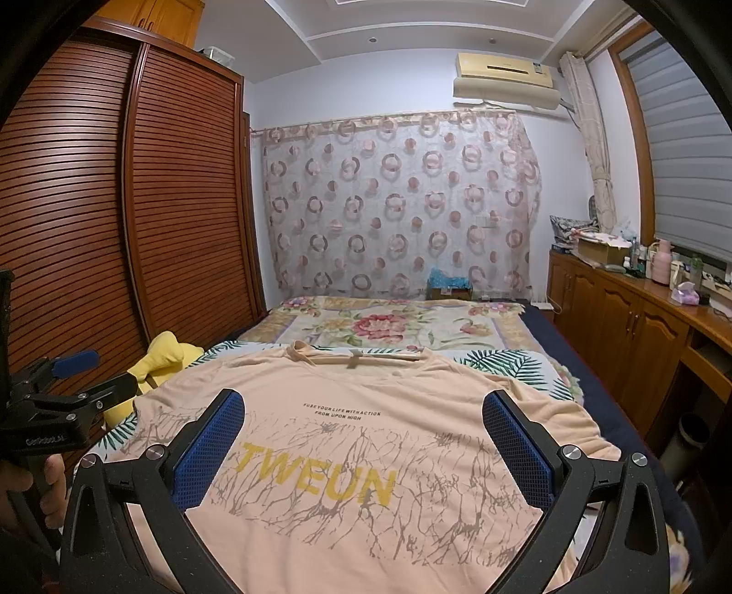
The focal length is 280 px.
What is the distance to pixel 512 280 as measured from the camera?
2006mm

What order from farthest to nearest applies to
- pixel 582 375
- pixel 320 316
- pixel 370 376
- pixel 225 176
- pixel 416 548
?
pixel 320 316 > pixel 225 176 > pixel 582 375 > pixel 370 376 > pixel 416 548

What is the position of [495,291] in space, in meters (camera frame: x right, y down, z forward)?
(1.017, -0.153, 2.059)

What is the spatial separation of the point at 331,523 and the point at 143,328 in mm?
910

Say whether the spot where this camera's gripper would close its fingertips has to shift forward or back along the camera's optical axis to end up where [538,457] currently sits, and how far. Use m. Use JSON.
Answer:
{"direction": "back", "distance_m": 0.064}

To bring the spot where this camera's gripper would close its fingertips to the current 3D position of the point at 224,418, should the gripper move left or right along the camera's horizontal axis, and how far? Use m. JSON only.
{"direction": "left", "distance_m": 0.053}

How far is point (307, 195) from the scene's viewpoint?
212.6 centimetres

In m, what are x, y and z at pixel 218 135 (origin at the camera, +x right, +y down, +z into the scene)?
(-0.672, -0.813, 1.012)

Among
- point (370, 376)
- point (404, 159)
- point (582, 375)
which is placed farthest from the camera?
point (404, 159)

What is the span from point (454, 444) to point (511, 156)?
2.18m

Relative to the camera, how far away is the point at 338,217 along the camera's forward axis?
2144 mm

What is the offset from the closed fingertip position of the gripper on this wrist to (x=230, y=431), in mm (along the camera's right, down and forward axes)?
(-53, 11, -33)

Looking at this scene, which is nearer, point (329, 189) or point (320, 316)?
point (320, 316)

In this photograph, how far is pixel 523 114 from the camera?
5.169 feet

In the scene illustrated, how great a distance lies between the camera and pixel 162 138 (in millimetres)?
699

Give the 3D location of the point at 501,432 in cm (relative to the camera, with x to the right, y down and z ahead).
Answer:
(5.2, 4.6, 9.2)

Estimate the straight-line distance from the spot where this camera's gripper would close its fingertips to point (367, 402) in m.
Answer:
0.27

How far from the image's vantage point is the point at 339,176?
2.03 meters

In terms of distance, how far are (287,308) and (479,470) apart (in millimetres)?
1376

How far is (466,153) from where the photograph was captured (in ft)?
5.89

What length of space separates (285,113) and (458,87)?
140.7cm

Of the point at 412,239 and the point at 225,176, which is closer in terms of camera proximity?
the point at 225,176

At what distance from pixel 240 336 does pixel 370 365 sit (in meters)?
0.81

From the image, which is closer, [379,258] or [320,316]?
[320,316]

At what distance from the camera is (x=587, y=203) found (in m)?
1.68

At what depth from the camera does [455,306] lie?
146.3 cm

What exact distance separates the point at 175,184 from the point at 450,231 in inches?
71.15
